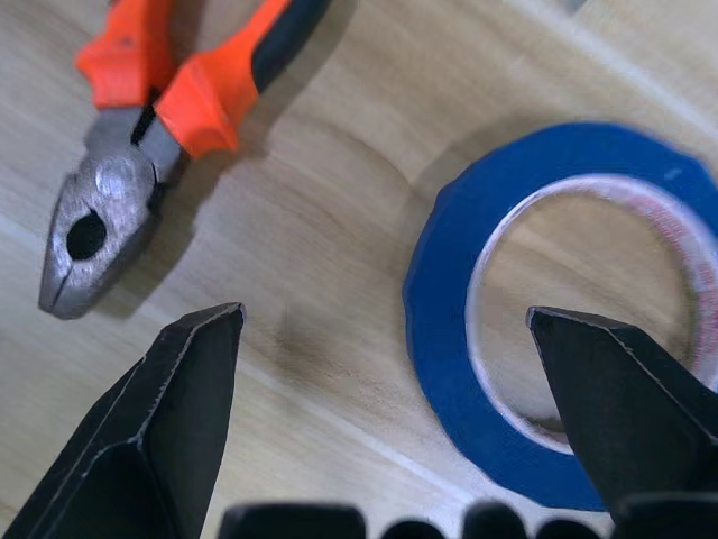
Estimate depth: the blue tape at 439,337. About 127 millimeters.
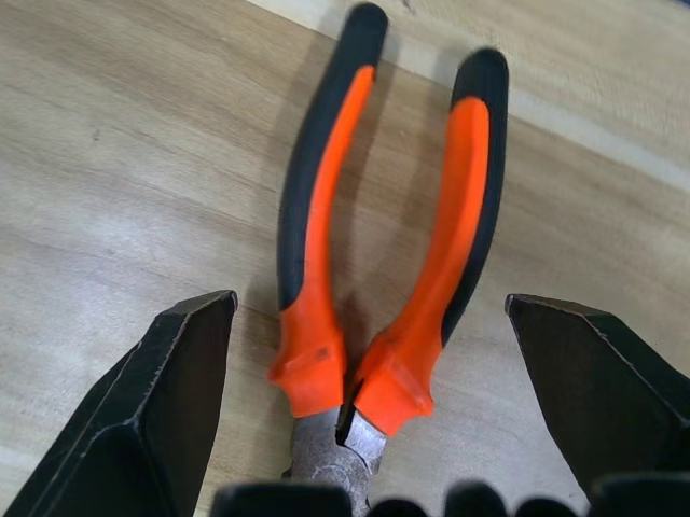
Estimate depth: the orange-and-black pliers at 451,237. About 108 millimeters.
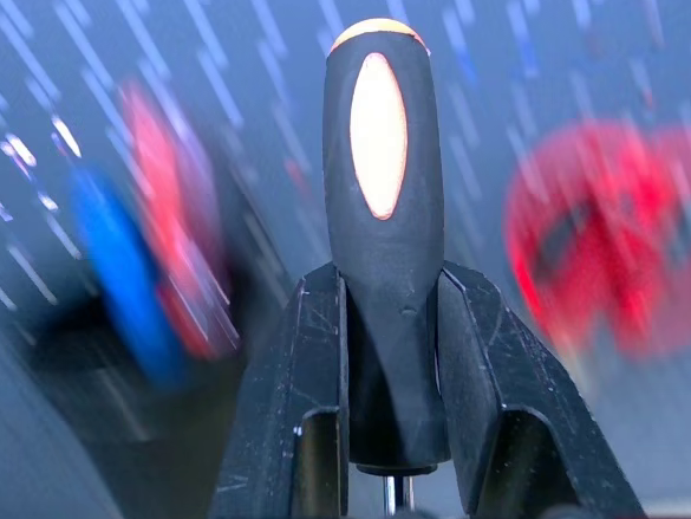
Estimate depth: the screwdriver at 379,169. About 86 millimeters.
